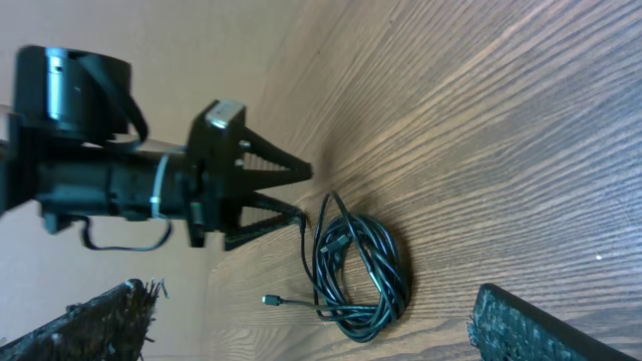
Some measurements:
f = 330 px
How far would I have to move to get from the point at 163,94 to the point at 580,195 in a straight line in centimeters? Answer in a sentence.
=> The real-world distance between the point at 163,94 and the point at 580,195 is approximately 87.0 cm.
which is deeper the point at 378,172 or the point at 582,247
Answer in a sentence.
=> As for the point at 378,172 and the point at 582,247, the farther away is the point at 378,172.
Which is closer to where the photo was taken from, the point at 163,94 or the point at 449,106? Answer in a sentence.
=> Weighing the point at 163,94 against the point at 449,106 for camera distance, the nearer is the point at 449,106.
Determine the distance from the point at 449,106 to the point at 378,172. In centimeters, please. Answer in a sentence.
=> The straight-line distance between the point at 449,106 and the point at 378,172 is 8.9 cm.
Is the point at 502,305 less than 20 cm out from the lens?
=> yes
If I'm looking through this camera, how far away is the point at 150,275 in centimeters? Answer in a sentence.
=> Along the camera's viewing axis, the point at 150,275 is 93.5 cm out.
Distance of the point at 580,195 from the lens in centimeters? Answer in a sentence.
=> From the viewpoint of this photo, the point at 580,195 is 15.3 cm away.
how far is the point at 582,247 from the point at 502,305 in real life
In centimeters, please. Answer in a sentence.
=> The distance separating the point at 502,305 and the point at 582,247 is roughly 10.2 cm.
